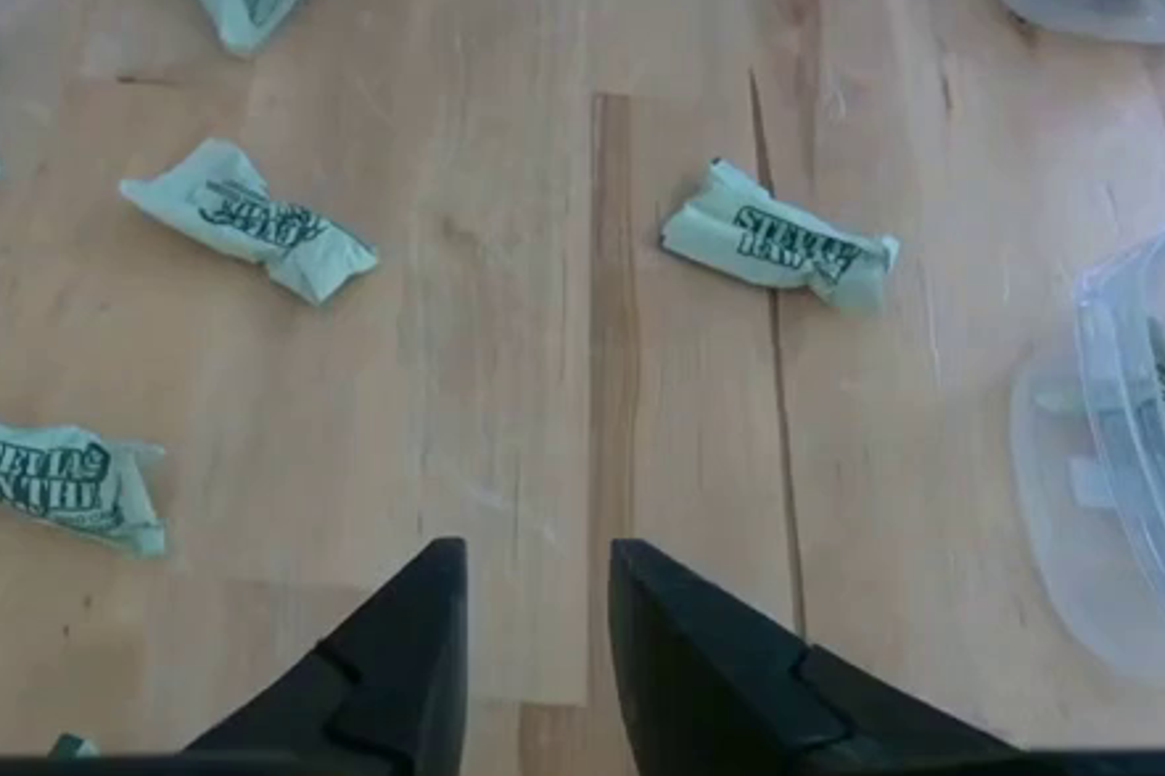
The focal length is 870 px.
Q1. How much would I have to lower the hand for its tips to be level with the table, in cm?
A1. 6.7

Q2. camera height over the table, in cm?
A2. 17.4

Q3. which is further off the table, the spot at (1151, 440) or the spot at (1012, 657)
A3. spot at (1151, 440)

